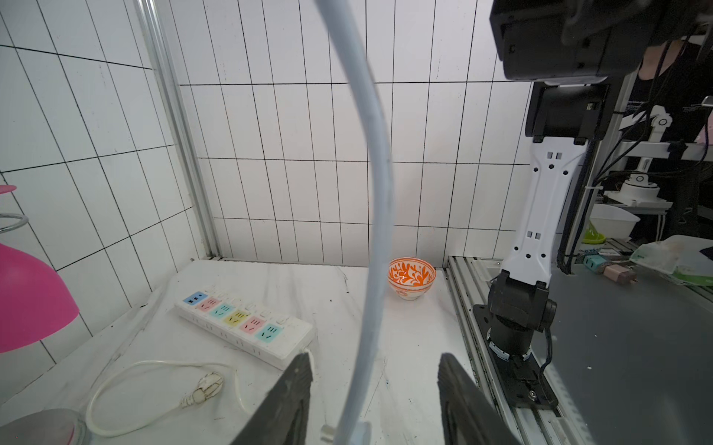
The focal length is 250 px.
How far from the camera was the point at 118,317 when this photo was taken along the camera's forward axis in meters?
0.517

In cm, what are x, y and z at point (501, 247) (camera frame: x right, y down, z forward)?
(36.1, 6.2, 68.5)

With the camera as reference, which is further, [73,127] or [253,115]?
[253,115]

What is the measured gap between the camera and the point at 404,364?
42.1 cm

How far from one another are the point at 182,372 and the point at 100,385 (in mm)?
116

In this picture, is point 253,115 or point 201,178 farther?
point 201,178

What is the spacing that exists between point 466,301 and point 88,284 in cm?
73.9

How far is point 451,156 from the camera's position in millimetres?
604

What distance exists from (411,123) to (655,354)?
60.9 centimetres

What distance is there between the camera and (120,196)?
51.1 centimetres

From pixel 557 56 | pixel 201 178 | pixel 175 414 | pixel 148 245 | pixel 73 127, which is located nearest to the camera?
pixel 557 56

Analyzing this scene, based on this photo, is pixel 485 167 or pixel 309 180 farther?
pixel 309 180

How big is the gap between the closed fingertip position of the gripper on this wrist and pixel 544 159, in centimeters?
36.0

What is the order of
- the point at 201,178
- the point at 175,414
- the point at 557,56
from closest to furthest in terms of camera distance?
1. the point at 557,56
2. the point at 175,414
3. the point at 201,178

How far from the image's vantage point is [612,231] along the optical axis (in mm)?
747

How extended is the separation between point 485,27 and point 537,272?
1.502 feet

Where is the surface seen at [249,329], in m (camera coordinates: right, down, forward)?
(-0.210, 0.175, 0.440)

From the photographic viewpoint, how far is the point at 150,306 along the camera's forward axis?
1.754 feet

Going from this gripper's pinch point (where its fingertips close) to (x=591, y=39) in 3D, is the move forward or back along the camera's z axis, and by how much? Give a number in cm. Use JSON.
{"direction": "forward", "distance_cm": 4.4}

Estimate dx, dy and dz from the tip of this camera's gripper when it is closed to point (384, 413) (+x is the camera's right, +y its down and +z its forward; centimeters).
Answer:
(2.1, 20.0, 25.7)

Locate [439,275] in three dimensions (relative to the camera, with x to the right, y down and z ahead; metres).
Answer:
(0.179, 0.122, 0.634)

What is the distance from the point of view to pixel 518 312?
367 millimetres

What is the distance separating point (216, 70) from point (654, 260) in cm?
110.8

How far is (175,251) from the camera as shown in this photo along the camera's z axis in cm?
63.9

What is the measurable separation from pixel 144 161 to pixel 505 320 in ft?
2.576

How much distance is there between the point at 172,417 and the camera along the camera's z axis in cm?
34.7

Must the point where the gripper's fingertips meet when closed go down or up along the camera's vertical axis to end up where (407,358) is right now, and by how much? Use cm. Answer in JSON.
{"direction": "down", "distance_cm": 16.7}
